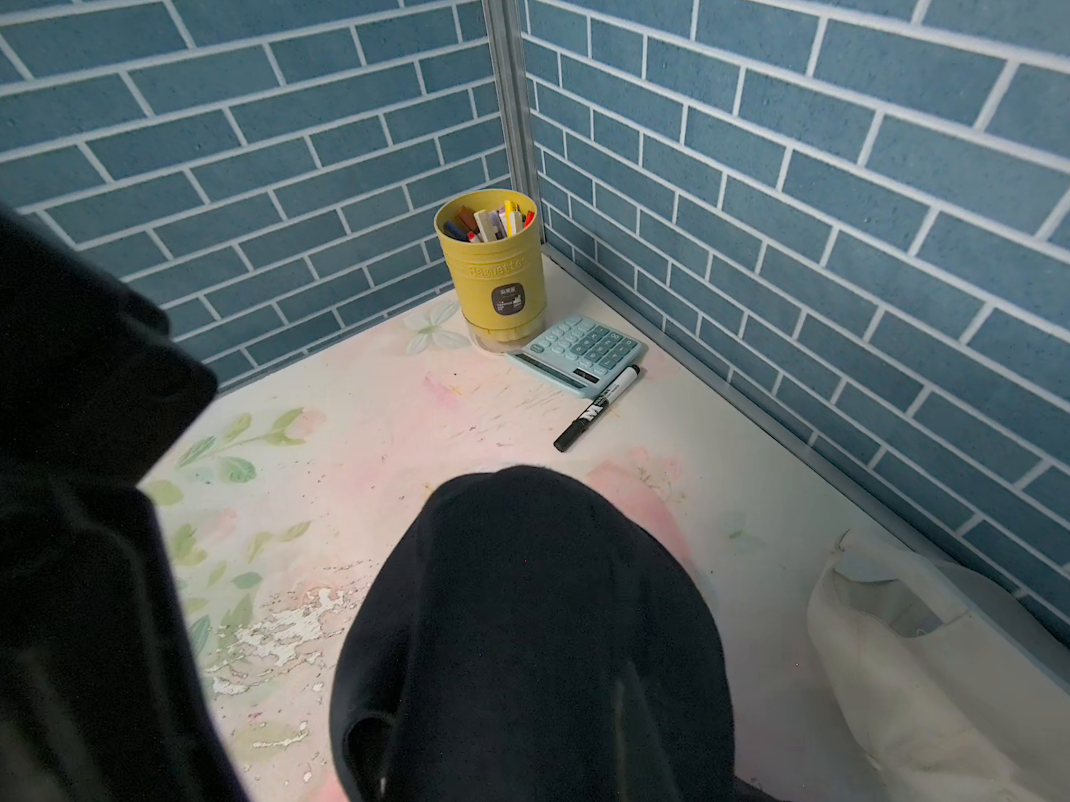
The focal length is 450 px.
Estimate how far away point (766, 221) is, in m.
0.436
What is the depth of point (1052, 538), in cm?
36.8
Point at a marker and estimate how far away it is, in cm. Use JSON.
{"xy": [625, 379], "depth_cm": 56.4}
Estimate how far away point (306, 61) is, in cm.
50.8
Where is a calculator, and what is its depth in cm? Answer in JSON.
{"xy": [576, 354], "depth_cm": 58.0}
